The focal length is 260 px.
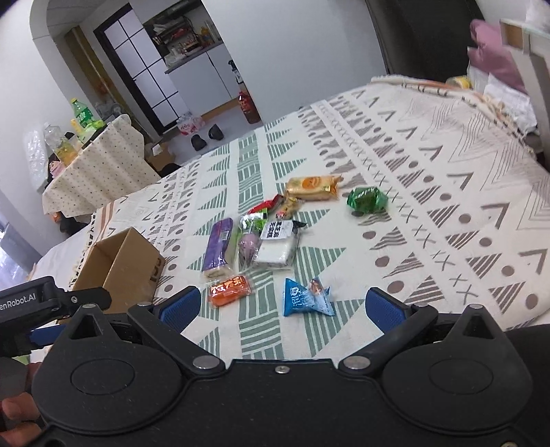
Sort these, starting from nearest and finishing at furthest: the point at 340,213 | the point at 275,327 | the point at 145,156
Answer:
the point at 275,327, the point at 340,213, the point at 145,156

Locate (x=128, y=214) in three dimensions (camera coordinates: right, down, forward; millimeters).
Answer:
(-495, -39, 720)

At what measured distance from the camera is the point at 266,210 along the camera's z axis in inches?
15.98

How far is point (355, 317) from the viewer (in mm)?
245

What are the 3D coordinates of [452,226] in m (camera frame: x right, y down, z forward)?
(0.205, 0.001, 0.262)

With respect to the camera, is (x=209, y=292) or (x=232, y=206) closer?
(x=209, y=292)

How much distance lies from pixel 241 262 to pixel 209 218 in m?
0.159

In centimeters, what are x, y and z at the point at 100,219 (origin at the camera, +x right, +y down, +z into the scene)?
(-66.9, -2.3, 77.0)

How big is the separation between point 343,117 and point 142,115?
3.316 meters

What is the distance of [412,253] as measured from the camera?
0.266 meters

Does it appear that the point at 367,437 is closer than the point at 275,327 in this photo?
Yes

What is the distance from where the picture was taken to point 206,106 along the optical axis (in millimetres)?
2571

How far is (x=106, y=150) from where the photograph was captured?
840 millimetres

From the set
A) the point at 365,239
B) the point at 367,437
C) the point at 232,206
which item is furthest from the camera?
the point at 232,206

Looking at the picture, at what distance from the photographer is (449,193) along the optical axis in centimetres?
29.5

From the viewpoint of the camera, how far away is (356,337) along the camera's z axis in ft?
0.745

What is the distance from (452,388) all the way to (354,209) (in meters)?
0.329

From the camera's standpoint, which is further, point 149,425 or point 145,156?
point 145,156

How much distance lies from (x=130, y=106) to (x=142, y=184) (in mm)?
2612

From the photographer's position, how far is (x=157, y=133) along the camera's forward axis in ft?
10.120

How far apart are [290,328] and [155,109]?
3551 mm

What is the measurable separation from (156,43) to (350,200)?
130.15 inches

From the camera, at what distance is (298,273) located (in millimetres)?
319
